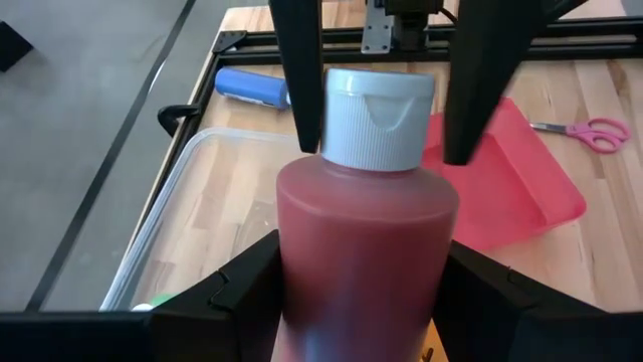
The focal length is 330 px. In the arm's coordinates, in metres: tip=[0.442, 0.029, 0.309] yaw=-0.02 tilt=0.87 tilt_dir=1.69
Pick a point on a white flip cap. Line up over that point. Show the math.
White flip cap: at (377, 116)
Spot straight below the gripper: (354, 240)
Offset right in the picture ≈ 0.010 m
Offset up in the picture ≈ 0.011 m
Picture right, in the arm's axes = (cos(yaw), sin(yaw)) = (cos(-0.02), sin(-0.02)) = (1.000, -0.020)
Picture up, in the arm's axes = (-sin(yaw), cos(yaw)) = (0.020, 1.000)
Move = offset right × picture right + offset up × picture up = 0.010 × (1.000, -0.020) + 0.011 × (0.020, 1.000) = (0.010, 0.011) m
Target = tip + move = (0.442, 0.029) + (0.010, 0.011) = (0.452, 0.040) m
Length of the move = √(0.010² + 0.011²) = 0.015 m
Lined up before moving (within 0.02 m)? 0.015 < 0.02, so yes
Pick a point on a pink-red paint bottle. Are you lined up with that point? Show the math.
Pink-red paint bottle: at (367, 241)
Spot straight below the gripper: (354, 240)
Offset right in the picture ≈ 0.005 m
Offset up in the picture ≈ -0.014 m
Picture right, in the arm's axes = (cos(yaw), sin(yaw)) = (cos(-0.02), sin(-0.02)) = (1.000, -0.020)
Picture up, in the arm's axes = (-sin(yaw), cos(yaw)) = (0.020, 1.000)
Move = offset right × picture right + offset up × picture up = 0.005 × (1.000, -0.020) + (-0.014) × (0.020, 1.000) = (0.005, -0.014) m
Target = tip + move = (0.442, 0.029) + (0.005, -0.014) = (0.447, 0.015) m
Length of the move = √(0.005² + (-0.014)²) = 0.015 m
Lined up (within 0.02 m)? 0.015 < 0.02, so yes
